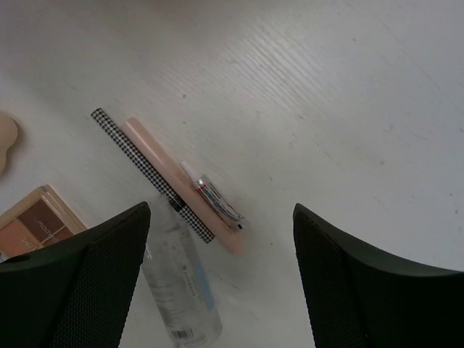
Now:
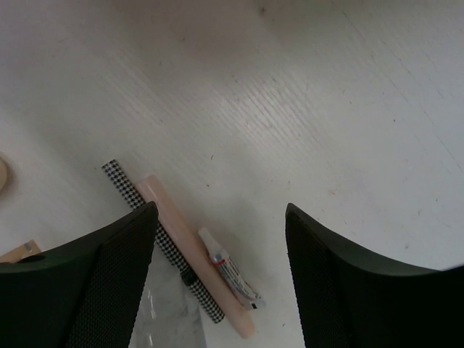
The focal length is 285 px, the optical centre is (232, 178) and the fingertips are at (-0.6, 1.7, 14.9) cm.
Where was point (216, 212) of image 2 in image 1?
[193, 144]
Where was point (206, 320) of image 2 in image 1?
[198, 241]
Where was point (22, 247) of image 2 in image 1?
[39, 190]
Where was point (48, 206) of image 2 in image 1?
[54, 155]
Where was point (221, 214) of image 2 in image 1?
[198, 145]
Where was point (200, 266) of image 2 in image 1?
[185, 193]
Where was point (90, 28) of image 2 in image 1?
out of view
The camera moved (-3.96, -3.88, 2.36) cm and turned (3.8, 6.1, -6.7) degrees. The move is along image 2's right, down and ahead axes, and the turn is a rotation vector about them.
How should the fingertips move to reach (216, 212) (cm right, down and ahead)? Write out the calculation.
In image 1: (193, 144)
Lens distortion: small
Corrected for the turn = (193, 144) rotated by (-3.8, -6.1, 6.7) degrees = (165, 156)
Parallax in y = 156 − 212 = -56 px
Pixels from centre = 156 − 178 = -22 px
Depth = (focal length × move down − pixels from centre × move ahead) ÷ parallax = (285 × (-3.88) − (-22) × 2.36) ÷ (-56) = (-1105.8 − (-51.92)) ÷ (-56) = -1053.88 ÷ (-56) = 18.8 cm
Right of the camera = (x − centre x) × depth ÷ focal length = (216 − 232) × 18.8 ÷ 285 = -1.1 cm
Down from the camera = (y − centre y) × depth ÷ focal length = (212 − 178) × 18.8 ÷ 285 = 2.2 cm
Offset = (right, down, depth) − fingertips = (-1.1, 2.2, 18.8) − (-0.6, 1.7, 14.9) = (-0.5, 0.5, 3.9) cm
Would closing now pinch that exact spot? no
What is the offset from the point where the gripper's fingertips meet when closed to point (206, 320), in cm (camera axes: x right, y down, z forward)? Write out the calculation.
In image 1: (198, 241)
Lens distortion: small
Corrected for the turn = (198, 241) rotated by (-3.8, -6.1, 6.7) degrees = (157, 256)
Parallax in y = 256 − 320 = -64 px
Pixels from centre = 256 − 178 = 78 px
Depth = (focal length × move down − pixels from centre × move ahead) ÷ parallax = (285 × (-3.88) − 78 × 2.36) ÷ (-64) = (-1105.8 − 184.08) ÷ (-64) = -1289.88 ÷ (-64) = 20.2 cm
Right of the camera = (x − centre x) × depth ÷ focal length = (206 − 232) × 20.2 ÷ 285 = -1.8 cm
Down from the camera = (y − centre y) × depth ÷ focal length = (320 − 178) × 20.2 ÷ 285 = 10.1 cm
Offset = (right, down, depth) − fingertips = (-1.8, 10.1, 20.2) − (-0.6, 1.7, 14.9) = (-1.2, 8.4, 5.3) cm
Would closing now pinch that exact spot? no
